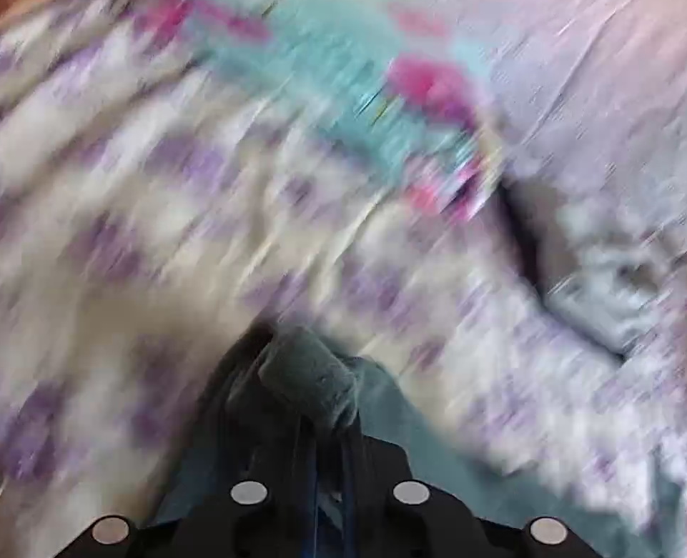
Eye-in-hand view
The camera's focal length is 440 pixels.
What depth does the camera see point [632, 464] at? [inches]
15.5 in.
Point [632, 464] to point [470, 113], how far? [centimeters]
42.4 cm.
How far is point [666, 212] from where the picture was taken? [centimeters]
71.3 cm.
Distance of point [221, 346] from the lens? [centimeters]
20.2 cm.
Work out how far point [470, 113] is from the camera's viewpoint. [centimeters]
37.5 cm.
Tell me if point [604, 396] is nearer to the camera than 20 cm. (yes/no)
No.
